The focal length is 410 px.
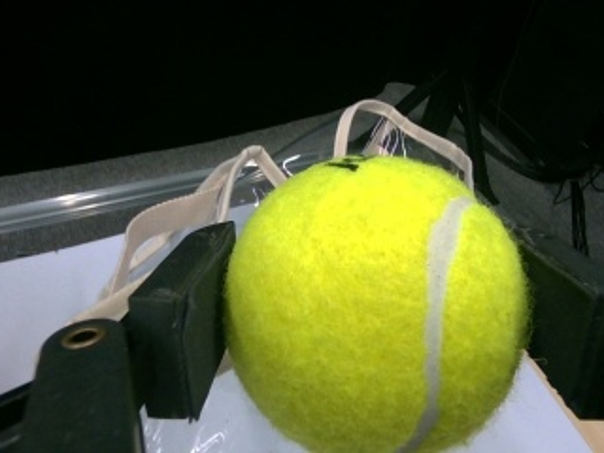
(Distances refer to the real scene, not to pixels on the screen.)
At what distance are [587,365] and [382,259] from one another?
0.040 meters

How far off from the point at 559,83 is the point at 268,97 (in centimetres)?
97.5

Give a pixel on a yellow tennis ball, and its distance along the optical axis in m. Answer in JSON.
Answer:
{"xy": [378, 302], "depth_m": 0.065}

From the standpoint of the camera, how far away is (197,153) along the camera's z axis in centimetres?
135.6

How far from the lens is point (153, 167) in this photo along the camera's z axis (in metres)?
1.309

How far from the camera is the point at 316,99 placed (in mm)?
1360

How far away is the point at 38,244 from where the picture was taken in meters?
1.134

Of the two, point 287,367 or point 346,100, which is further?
point 346,100

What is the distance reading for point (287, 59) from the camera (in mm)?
1201

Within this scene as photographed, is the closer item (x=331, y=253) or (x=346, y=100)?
(x=331, y=253)

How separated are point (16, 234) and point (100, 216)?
0.208 m

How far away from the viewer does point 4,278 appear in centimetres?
38.0

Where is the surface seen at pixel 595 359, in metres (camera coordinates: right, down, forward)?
(0.049, 0.022, 0.064)

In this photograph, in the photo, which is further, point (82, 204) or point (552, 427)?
point (82, 204)

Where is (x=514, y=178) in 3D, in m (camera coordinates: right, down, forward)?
(0.793, -0.180, 1.471)

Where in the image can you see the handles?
(218,193)

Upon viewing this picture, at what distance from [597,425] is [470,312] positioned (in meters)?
0.399

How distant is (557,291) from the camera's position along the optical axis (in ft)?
0.238

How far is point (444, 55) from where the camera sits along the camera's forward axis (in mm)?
1314
